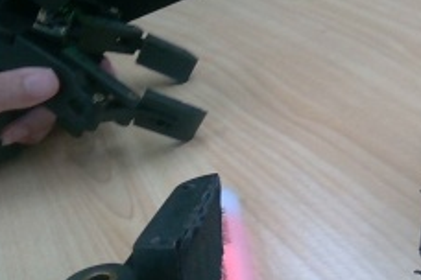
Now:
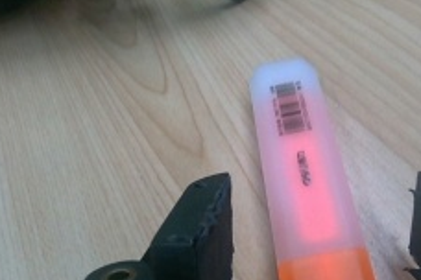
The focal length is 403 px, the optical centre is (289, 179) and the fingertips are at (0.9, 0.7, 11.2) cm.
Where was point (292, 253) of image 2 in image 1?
out of view
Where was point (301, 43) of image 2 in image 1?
[232, 171]
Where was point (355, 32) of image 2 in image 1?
[271, 160]
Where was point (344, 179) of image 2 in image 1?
out of view
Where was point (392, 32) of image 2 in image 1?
[297, 159]
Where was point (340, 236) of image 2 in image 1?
out of view
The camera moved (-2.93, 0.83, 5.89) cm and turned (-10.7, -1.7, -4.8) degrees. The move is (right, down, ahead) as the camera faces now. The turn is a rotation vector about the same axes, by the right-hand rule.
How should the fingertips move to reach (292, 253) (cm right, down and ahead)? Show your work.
Match in image 1: out of view, so can't triangulate
Depth ≈ 10.8 cm
Right of the camera = (x − centre x) × depth / focal length = (292 − 289) × 10.8 / 403 = 0.1 cm
Down from the camera = (y − centre y) × depth / focal length = (253 − 179) × 10.8 / 403 = 2.0 cm
From the fingertips = (right, down, depth) − fingertips = (0.1, 2.0, 10.8) − (0.9, 0.7, 11.2) = (-0.8, 1.3, -0.4) cm
Between the fingers? maybe
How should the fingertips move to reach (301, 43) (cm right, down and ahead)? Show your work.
Match in image 1: (232, 171)
Lens distortion: small
Corrected for the turn = (232, 171) rotated by (10.7, 1.7, 4.8) degrees = (247, 90)
Disparity in x = 247 − 301 = -54 px
Pixels from centre = 247 − 289 = -42 px
Depth = (focal length × move right − pixels from centre × move ahead) / disparity = (403 × (-2.93) − (-42) × 5.89) / (-54) = (-1180.79 − (-247.38)) / (-54) = -933.41 / (-54) = 17.3 cm
Right of the camera = (x − centre x) × depth / focal length = (301 − 289) × 17.3 / 403 = 0.5 cm
Down from the camera = (y − centre y) × depth / focal length = (43 − 179) × 17.3 / 403 = -5.8 cm
From the fingertips = (right, down, depth) − fingertips = (0.5, -5.8, 17.3) − (0.9, 0.7, 11.2) = (-0.4, -6.5, 6.1) cm
Between the fingers? no
